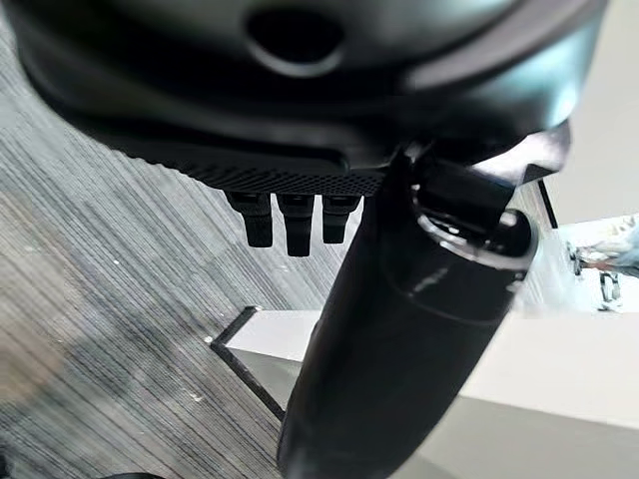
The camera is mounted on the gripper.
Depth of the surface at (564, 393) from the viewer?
approximately 21.8 cm
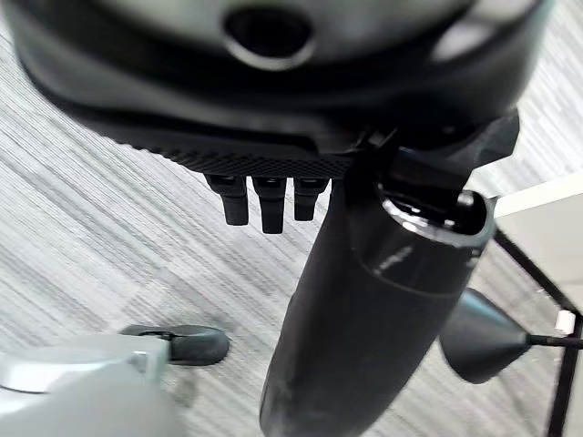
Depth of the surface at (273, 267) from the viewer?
approximately 59.7 cm
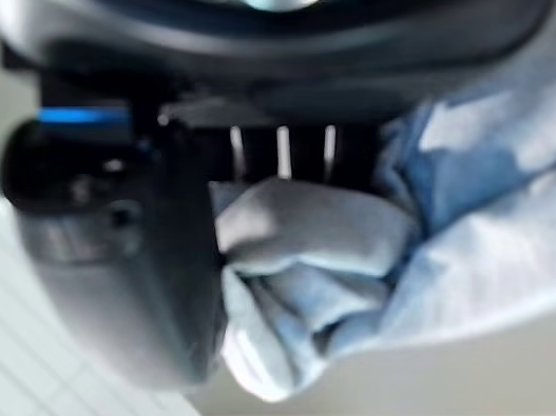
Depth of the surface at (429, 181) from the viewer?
approximately 9.7 cm
